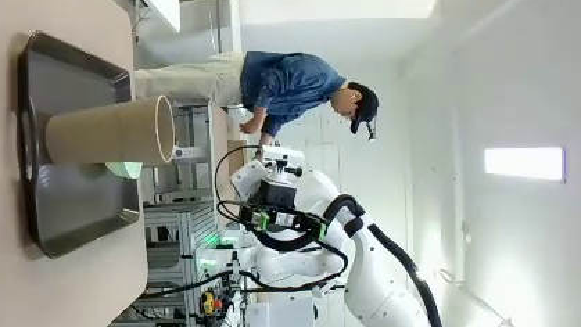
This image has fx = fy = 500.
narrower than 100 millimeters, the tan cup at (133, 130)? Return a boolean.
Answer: true
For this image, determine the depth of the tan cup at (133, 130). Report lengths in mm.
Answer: 593 millimeters
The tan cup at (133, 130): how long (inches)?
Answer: 6.8 inches
